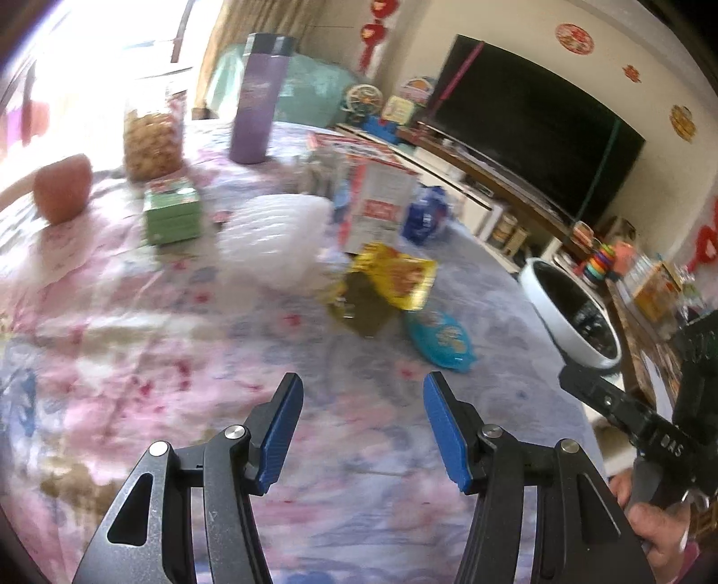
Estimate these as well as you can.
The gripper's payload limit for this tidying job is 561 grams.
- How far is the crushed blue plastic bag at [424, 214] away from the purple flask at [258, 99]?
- 10.1 inches
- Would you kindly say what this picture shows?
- A two-fingered gripper faces a table with a floral cloth, on which several packets, containers and other household items are spread out.
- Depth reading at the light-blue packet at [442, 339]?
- 8.0 inches
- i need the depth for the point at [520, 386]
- 8.2 inches
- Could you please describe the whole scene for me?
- A black gripper with blue pads reaches over a table covered with a floral cloth, where there are shiny packets, a small green box, a purple bottle and a jar of snacks. Behind the table, a large dark television stands against a wall with red and gold decorations. A bright window is on the left, and part of a person's hand shows at the lower right.
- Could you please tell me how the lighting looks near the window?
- Very bright and overexposed
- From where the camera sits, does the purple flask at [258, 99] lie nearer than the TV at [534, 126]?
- yes
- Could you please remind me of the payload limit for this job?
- 561 grams
